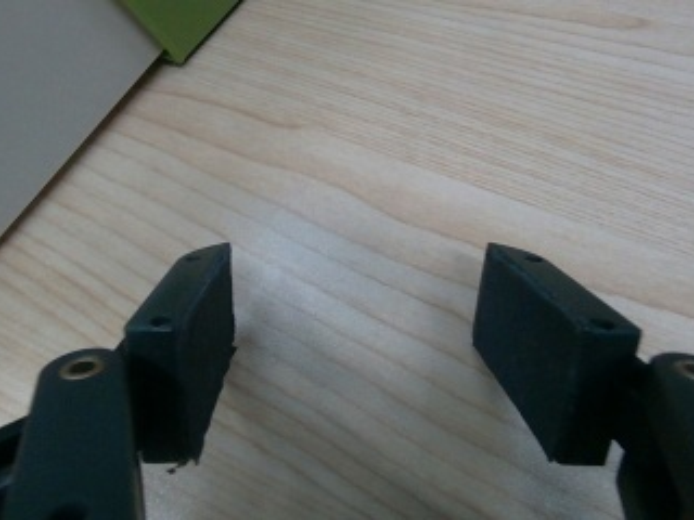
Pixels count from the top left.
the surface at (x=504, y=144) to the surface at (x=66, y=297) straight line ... 12.7 centimetres
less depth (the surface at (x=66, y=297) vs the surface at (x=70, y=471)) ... the surface at (x=70, y=471)
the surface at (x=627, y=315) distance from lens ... 11.4 centimetres
